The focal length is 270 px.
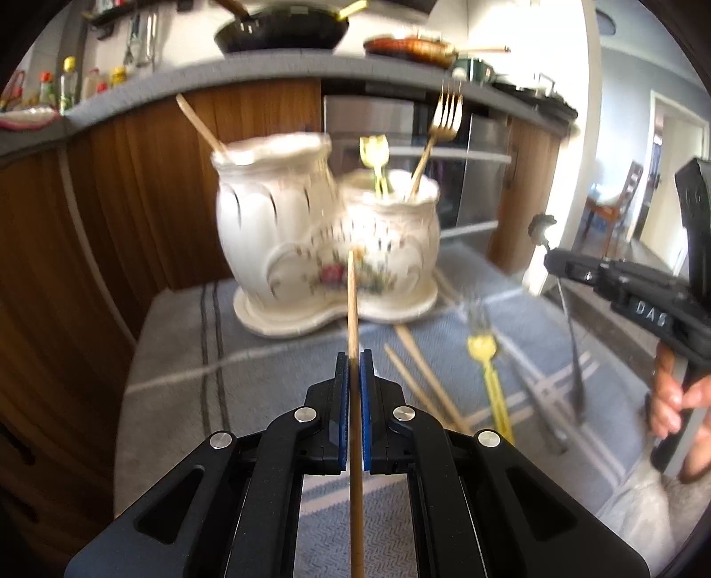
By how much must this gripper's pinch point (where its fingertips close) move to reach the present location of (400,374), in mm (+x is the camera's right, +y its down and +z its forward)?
(34, 27, 71)

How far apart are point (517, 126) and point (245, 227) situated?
34.75 inches

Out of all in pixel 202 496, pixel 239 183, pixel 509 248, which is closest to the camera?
pixel 202 496

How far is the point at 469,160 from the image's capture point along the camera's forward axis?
2.024 ft

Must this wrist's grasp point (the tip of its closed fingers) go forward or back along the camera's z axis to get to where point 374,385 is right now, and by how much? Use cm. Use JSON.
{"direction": "back", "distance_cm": 3.7}

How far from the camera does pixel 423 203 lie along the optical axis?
175mm

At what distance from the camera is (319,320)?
0.217 meters

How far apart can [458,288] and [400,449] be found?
0.251 m

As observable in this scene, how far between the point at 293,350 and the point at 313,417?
150 mm

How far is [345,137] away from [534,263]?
110.5 cm

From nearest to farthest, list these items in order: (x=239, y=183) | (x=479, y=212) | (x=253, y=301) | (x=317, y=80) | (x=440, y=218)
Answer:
1. (x=239, y=183)
2. (x=253, y=301)
3. (x=317, y=80)
4. (x=440, y=218)
5. (x=479, y=212)

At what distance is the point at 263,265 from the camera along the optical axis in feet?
0.559

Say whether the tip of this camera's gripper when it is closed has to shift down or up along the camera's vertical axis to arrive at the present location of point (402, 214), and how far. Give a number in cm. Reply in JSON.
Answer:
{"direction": "up", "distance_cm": 8.7}

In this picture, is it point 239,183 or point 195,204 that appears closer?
point 239,183

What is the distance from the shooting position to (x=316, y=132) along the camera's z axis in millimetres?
421

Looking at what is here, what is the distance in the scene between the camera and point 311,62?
1.042ft

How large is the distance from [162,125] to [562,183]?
4.311ft

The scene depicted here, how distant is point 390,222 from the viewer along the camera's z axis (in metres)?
0.178

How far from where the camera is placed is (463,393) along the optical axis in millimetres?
186

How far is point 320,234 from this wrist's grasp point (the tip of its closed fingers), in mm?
88

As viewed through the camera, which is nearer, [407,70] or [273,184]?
[273,184]

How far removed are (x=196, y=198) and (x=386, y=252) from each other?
0.375 m

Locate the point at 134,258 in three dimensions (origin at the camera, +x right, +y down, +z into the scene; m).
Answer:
(-0.397, -0.063, 0.371)

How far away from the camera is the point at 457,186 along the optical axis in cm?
65.2

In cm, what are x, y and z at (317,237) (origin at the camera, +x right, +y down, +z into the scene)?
(-2.5, -3.6, 17.2)

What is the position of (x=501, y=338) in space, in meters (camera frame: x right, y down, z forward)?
(0.136, 0.042, 0.229)
